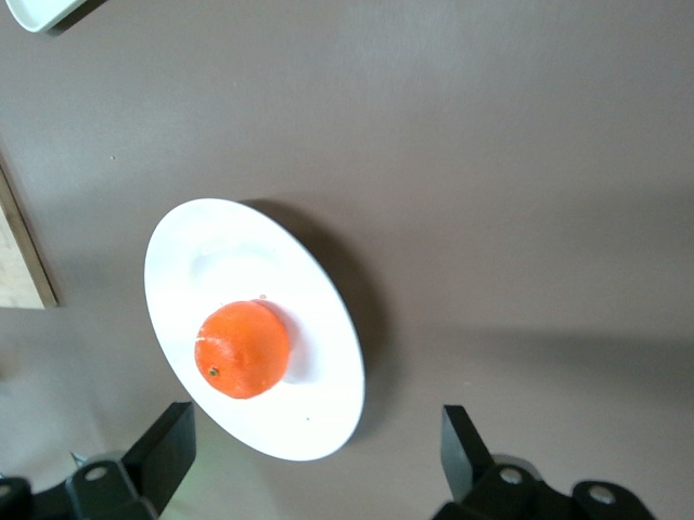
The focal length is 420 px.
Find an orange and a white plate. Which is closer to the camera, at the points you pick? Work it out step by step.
Orange: pixel (242, 341), depth ≈ 28.1 cm
White plate: pixel (218, 254), depth ≈ 32.3 cm
Depths: 28.1 < 32.3
Closer to the camera: orange
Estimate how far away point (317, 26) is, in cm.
24.1
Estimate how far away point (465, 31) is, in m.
0.203
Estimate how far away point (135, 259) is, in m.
0.420
